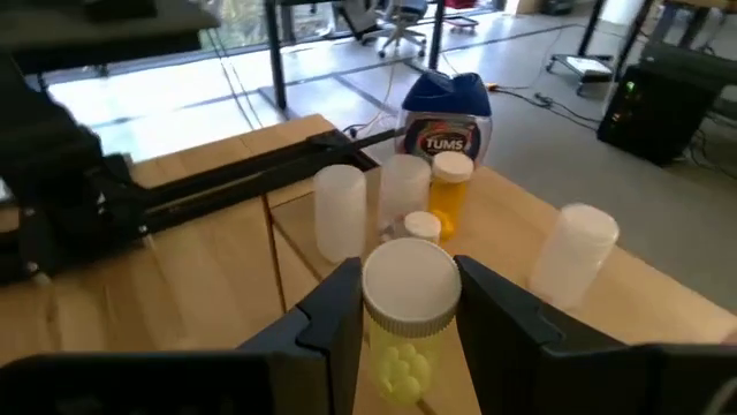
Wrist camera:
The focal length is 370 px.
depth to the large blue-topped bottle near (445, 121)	29 centimeters
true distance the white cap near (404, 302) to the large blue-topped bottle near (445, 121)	22 centimeters
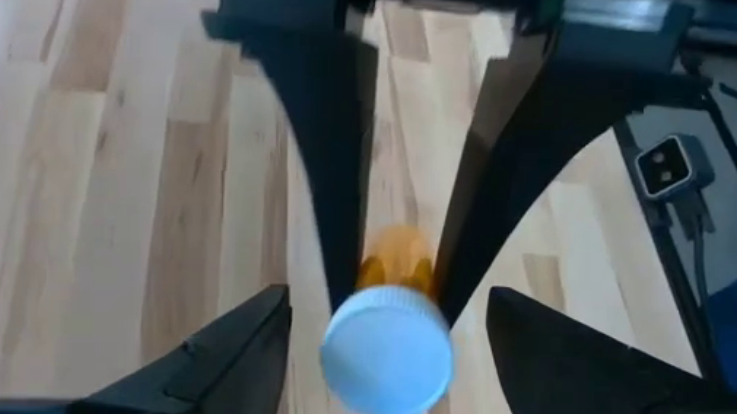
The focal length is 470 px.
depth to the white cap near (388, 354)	9 centimeters
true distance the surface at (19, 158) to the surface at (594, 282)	43 centimeters
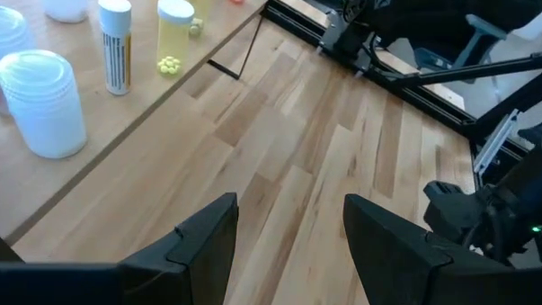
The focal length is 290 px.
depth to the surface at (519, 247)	31 centimeters
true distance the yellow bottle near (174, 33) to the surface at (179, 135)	19 centimeters
